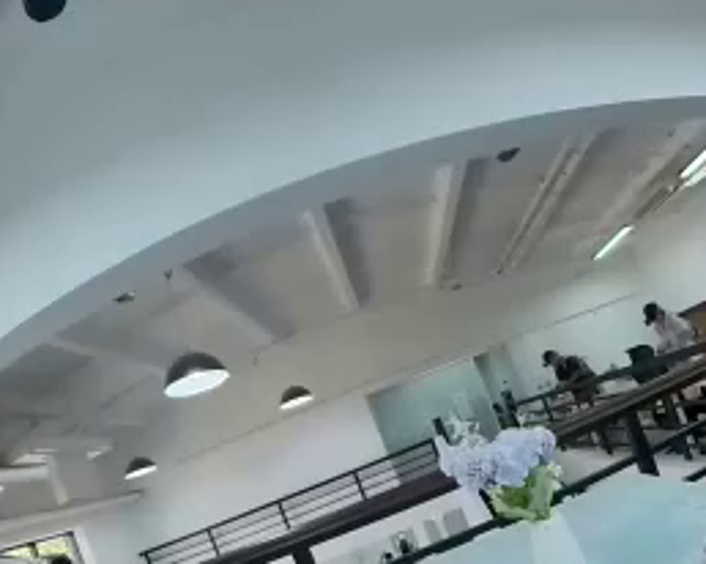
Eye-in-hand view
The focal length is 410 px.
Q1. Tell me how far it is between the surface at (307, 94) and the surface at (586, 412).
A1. It's about 1.66m.

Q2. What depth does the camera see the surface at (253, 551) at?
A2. Its depth is about 1.23m.

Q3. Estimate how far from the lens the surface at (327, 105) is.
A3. The surface at (327, 105) sits about 1.74m away.

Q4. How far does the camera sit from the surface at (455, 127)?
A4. It's roughly 1.67m from the lens.

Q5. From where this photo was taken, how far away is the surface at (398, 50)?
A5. The surface at (398, 50) sits about 1.81m away.

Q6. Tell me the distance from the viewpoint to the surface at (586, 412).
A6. Roughly 1.26m.

